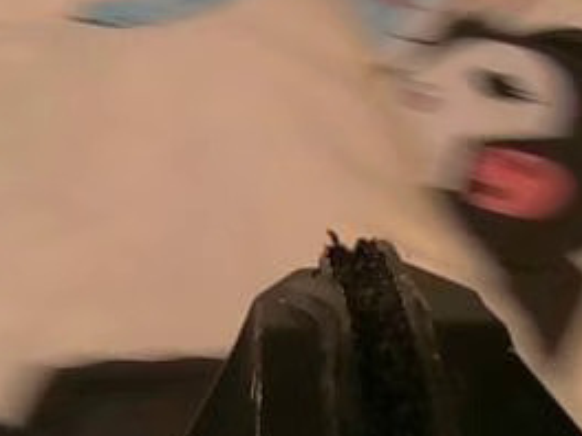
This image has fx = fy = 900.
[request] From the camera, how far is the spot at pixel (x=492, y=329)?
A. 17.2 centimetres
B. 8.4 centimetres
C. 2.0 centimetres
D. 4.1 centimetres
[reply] B
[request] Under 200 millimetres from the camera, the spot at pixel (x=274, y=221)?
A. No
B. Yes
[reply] A
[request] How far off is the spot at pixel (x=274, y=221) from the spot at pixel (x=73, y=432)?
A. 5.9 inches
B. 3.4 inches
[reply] B
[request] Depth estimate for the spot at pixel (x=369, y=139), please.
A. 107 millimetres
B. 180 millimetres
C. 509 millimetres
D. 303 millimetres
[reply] D
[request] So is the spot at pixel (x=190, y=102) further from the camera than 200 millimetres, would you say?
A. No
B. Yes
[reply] B
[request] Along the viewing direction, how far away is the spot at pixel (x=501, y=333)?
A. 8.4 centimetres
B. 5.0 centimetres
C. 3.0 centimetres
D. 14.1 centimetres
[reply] A
